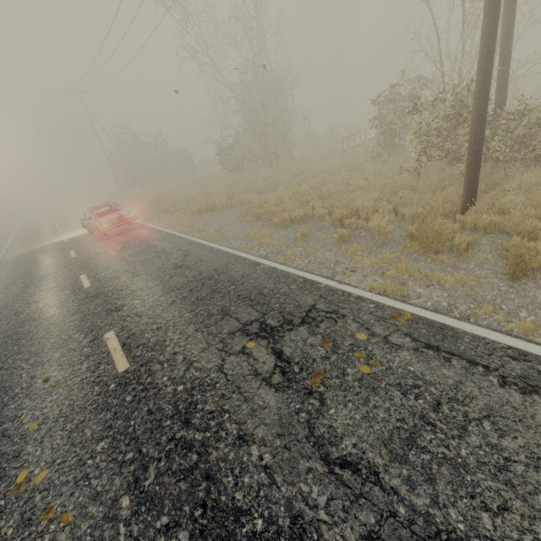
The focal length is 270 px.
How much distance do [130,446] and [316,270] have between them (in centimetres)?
436

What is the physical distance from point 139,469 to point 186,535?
0.91 meters

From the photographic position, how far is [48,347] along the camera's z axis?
5.57 meters

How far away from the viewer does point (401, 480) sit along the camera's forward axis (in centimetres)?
222

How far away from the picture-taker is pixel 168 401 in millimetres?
3535

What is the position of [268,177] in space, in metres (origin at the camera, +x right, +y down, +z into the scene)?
(-0.13, -5.87, 17.14)

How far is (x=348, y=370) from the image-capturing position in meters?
3.29

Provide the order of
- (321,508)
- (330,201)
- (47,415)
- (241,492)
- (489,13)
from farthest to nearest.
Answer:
(330,201) → (489,13) → (47,415) → (241,492) → (321,508)

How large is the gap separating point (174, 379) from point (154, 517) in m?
1.60

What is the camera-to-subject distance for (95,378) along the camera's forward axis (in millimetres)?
4309

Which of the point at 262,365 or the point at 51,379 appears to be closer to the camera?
the point at 262,365

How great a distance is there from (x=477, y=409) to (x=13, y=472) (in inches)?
204

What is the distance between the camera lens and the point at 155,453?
2.95m

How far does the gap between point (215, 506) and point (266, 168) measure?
70.4 ft

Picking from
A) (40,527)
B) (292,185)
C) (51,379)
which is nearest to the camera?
(40,527)

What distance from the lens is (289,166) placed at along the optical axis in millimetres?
18531

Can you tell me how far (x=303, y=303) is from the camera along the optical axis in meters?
4.74

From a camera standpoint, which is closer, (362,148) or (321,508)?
(321,508)

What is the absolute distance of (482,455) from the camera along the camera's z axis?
225 cm

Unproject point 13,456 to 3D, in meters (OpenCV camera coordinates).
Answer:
(-3.27, 2.35, 3.43)

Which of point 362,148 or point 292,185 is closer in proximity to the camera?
point 292,185

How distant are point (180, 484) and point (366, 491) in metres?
1.72

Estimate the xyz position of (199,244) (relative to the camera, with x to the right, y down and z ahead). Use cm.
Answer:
(-242, -87, 918)
